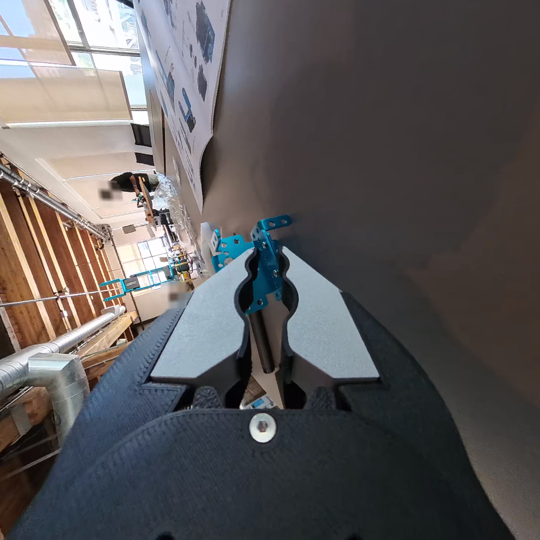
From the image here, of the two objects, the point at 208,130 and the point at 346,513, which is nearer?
the point at 346,513

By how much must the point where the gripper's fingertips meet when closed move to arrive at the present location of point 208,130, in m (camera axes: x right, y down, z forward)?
(-0.072, -0.148, 0.112)

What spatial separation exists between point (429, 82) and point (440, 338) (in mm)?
94

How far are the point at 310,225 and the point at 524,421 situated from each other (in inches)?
4.93

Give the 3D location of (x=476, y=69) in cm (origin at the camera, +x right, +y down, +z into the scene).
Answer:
(5.8, -5.6, 6.4)

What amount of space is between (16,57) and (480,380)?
5.331 m

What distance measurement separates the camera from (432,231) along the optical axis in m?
0.086

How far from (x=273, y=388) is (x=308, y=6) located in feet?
1.295

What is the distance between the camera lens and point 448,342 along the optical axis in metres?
0.093

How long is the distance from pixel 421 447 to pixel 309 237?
0.399ft

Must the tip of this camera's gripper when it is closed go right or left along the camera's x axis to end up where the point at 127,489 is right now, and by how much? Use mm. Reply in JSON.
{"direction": "left", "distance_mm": 26}

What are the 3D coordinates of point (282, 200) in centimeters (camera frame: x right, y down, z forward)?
(1.0, -5.2, 17.2)

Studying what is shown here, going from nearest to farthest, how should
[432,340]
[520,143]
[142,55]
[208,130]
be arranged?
[520,143] < [432,340] < [208,130] < [142,55]

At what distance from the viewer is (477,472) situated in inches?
3.87

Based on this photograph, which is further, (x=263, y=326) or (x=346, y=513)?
(x=263, y=326)

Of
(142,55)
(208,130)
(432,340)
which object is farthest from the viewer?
(142,55)

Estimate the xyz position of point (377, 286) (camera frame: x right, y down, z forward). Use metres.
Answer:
(0.055, 0.009, 0.117)

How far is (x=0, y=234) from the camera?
139.83 inches

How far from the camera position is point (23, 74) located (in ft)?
10.467

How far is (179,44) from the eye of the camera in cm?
26.1

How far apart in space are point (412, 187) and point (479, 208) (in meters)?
0.023

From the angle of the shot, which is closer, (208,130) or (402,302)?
(402,302)

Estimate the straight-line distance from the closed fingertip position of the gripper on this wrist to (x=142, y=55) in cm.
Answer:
63.9

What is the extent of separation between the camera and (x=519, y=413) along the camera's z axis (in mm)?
78

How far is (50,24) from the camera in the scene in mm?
2803

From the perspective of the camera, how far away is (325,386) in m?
0.064

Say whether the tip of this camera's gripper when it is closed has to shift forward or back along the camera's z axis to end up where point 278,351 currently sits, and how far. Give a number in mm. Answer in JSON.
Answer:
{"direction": "forward", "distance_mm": 127}
